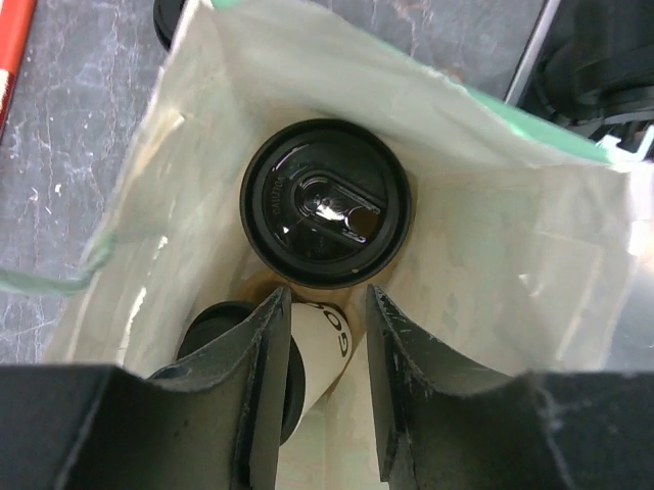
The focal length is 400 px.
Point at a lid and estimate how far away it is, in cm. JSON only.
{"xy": [325, 194], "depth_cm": 20.0}
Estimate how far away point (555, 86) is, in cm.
30.8
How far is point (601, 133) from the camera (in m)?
0.337
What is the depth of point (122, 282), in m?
0.138
